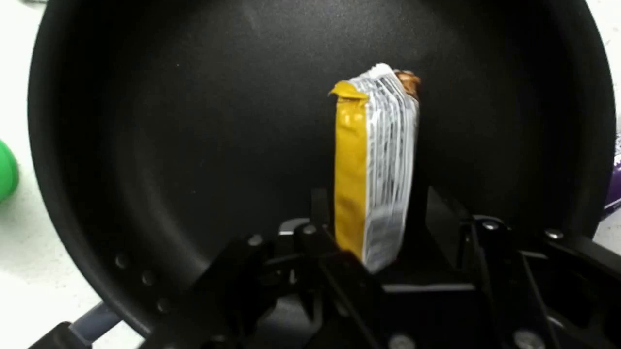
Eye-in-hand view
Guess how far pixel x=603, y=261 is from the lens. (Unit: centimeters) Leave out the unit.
10.3
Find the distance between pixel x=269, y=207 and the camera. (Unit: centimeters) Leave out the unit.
24.0
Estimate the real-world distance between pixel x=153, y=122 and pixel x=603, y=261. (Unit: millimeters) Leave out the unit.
232
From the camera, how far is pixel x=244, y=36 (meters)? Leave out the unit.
0.209
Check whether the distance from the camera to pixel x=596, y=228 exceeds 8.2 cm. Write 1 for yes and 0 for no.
1
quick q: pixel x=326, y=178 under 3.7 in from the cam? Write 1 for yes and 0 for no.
0
